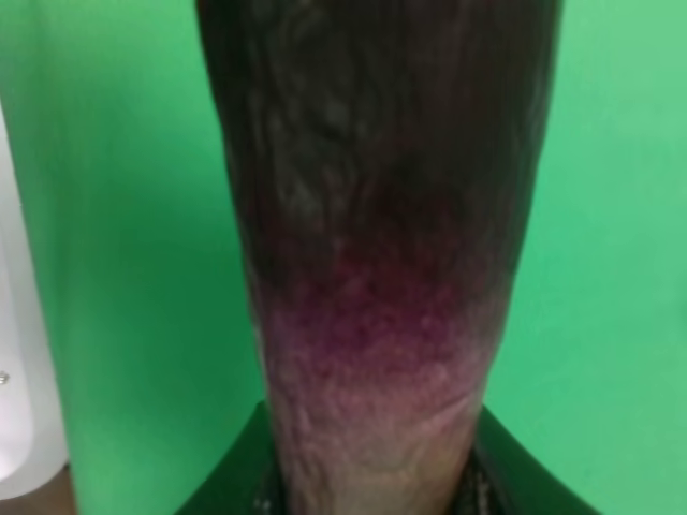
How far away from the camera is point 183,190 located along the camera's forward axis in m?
0.301

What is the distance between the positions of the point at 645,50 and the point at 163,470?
0.301 meters

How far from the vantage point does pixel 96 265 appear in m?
0.302

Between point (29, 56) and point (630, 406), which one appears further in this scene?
point (630, 406)

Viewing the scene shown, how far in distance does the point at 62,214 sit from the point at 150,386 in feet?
0.292

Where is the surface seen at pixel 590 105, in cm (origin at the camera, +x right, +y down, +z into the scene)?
(11.7, -7.3, 31.5)

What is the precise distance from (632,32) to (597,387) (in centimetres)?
17.3

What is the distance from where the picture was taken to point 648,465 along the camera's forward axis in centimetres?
9.5

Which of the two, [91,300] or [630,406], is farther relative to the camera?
[630,406]

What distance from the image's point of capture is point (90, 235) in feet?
0.984

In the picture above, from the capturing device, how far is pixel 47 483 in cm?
46.5

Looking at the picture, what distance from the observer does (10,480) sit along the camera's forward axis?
1.521 ft

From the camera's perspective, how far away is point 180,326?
30.8 cm

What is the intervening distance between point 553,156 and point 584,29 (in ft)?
0.197

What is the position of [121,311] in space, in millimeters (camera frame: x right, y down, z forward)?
(-104, 25, 305)

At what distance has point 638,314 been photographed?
328 mm

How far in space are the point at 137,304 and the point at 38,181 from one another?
7.0cm

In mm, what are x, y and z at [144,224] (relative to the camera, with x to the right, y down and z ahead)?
(-92, -16, 301)

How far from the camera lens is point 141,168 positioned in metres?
0.298

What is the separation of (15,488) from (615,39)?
0.473 m

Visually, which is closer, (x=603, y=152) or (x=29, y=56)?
(x=29, y=56)
